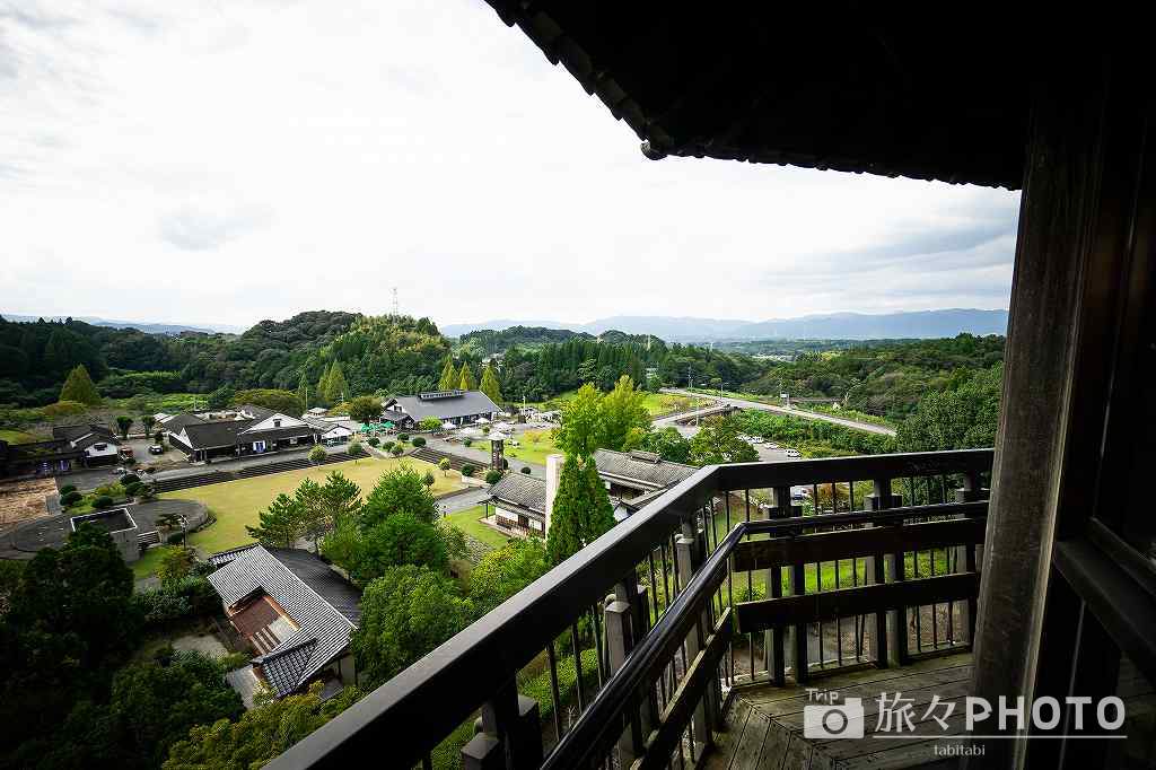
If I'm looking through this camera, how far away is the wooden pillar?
1.81 metres
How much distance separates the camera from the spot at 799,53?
1.81 metres
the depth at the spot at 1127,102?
1.63 metres
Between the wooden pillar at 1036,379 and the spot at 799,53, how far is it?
1.26 metres
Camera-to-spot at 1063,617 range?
1.71 metres
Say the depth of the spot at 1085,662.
1.69 metres
